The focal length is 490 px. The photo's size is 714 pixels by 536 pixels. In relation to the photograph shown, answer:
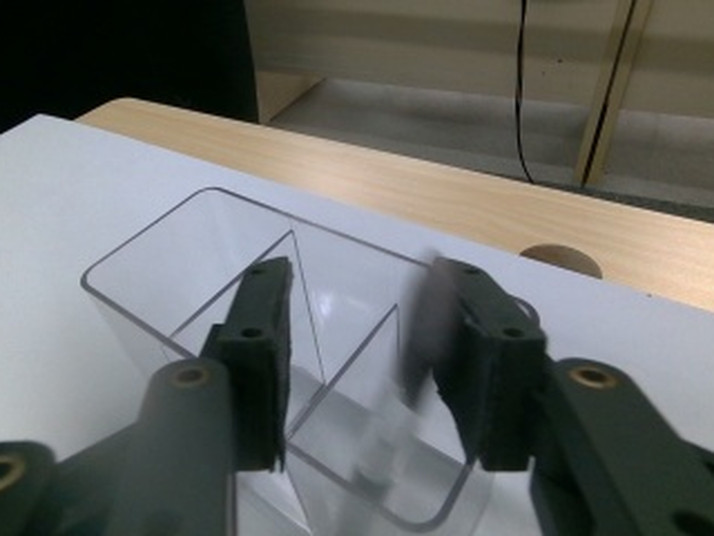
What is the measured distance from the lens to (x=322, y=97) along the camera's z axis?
2.02 meters

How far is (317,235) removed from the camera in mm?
161

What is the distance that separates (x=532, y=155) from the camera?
152.5cm

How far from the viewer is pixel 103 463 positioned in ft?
0.20

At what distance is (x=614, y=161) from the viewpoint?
1481 millimetres

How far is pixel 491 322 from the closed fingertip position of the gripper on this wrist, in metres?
0.04

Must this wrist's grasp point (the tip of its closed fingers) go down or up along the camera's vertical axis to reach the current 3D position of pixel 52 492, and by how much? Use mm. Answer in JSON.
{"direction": "down", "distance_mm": 21}

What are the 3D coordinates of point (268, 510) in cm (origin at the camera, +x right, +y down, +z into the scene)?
(-3.5, 9.7, 19.1)

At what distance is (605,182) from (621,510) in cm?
155.4

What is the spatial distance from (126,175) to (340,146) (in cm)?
18.7

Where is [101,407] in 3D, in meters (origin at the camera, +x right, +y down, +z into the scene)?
(-0.127, 0.069, 0.230)

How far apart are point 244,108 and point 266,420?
1352 mm

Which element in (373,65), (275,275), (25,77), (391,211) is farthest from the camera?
(373,65)

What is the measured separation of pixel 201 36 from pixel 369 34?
0.53 meters

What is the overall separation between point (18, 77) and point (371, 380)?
919 millimetres

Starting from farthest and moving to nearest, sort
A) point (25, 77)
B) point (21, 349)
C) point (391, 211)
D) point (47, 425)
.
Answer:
1. point (25, 77)
2. point (391, 211)
3. point (21, 349)
4. point (47, 425)

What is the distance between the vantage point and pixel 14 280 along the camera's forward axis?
12.09 inches

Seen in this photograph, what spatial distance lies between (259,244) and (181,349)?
0.210ft

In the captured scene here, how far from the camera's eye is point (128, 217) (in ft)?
1.14

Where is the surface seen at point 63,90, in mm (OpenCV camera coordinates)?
(-542, -328, 849)

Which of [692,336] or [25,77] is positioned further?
[25,77]

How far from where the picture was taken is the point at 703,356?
0.754ft

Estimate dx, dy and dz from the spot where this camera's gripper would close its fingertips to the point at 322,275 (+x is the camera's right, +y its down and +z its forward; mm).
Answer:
(-12, -4, 60)

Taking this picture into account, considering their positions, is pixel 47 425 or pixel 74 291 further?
pixel 74 291

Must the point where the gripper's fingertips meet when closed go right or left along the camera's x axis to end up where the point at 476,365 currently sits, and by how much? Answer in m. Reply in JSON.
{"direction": "right", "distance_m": 0.019}

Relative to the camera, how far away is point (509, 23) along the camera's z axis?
1230 millimetres

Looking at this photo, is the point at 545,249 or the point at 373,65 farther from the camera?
the point at 373,65
